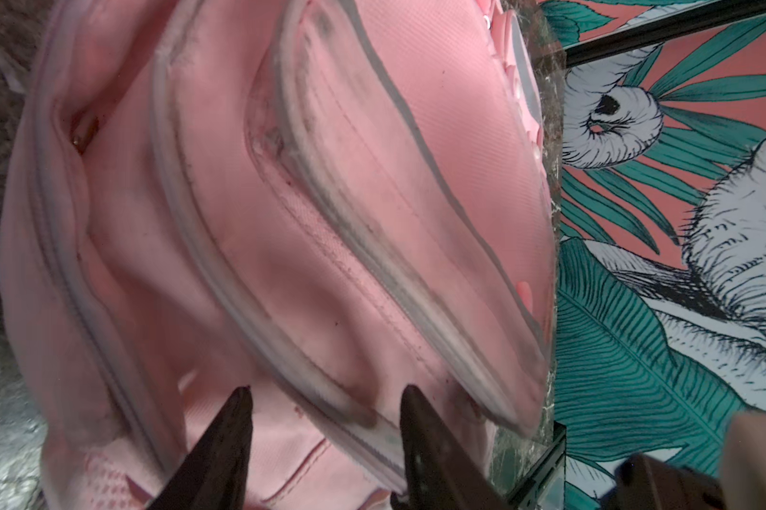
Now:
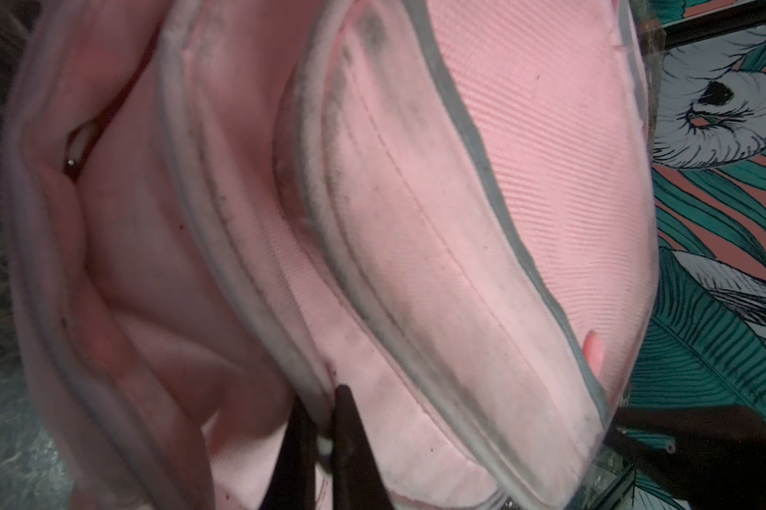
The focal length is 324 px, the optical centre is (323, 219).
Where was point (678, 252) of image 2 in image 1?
[587, 241]
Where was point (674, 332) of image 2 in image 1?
[589, 311]
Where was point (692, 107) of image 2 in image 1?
[590, 117]
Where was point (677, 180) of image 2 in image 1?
[583, 178]
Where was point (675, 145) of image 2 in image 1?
[579, 148]
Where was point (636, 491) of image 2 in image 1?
[567, 460]
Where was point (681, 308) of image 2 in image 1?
[592, 289]
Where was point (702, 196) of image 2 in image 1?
[602, 192]
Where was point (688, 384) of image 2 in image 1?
[601, 356]
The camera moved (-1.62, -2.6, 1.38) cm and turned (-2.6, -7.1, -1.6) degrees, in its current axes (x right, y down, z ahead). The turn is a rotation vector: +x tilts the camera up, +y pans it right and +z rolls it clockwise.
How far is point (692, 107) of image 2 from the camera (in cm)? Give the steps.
Same point in image 1: (590, 117)
Lens distortion: small, but non-square pixels can throw off triangulation
Estimated depth ≈ 58.5 cm
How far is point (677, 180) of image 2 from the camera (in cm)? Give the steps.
Same point in image 1: (583, 178)
Lens distortion: small
Corrected for the turn = (583, 178) rotated by (2.6, 7.1, 1.6) degrees = (660, 166)
Disparity in x = 660 − 677 = -17 px
Pixels from centre = 660 − 323 = 337 px
Depth = (focal length × move right − pixels from centre × move ahead) / disparity = (324 × (-1.62) − 337 × 1.38) / (-17) = (-524.88 − 465.06) / (-17) = -989.94 / (-17) = 58.2 cm
